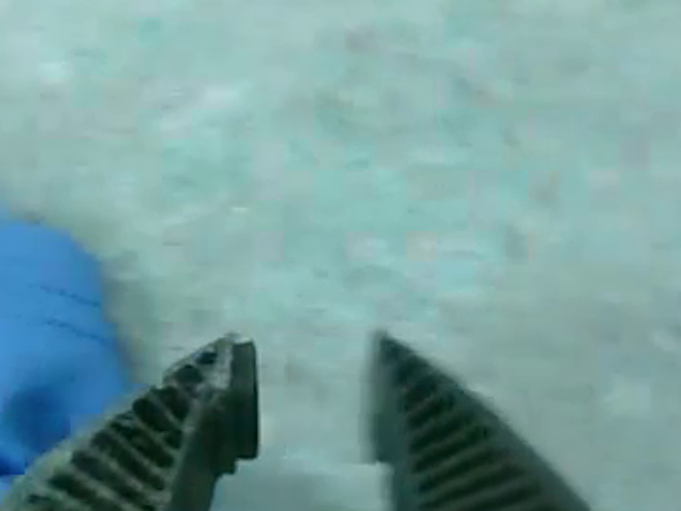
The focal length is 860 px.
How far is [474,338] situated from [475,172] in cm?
3.6

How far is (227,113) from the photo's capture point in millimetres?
190

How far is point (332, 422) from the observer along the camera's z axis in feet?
0.61

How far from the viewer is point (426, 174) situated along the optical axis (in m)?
0.19

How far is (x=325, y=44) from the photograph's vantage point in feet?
0.63

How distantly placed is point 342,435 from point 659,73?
0.10m

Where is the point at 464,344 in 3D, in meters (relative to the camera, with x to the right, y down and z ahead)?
(0.027, 0.019, 0.189)

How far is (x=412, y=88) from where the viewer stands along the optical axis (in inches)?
7.56

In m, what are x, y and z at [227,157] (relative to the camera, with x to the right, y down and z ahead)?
(-0.025, -0.022, 0.189)

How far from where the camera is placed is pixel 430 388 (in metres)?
0.12

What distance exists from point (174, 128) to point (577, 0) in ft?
0.31

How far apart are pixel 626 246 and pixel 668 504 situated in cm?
5.5

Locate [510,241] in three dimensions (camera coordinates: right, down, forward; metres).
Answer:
(0.037, -0.003, 0.191)

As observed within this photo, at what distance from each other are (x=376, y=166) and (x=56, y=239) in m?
0.07

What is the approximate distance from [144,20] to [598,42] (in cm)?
10.1

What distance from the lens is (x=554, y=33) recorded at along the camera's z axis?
194 mm

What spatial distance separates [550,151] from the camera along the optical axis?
0.19 m

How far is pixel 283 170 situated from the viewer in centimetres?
19.0
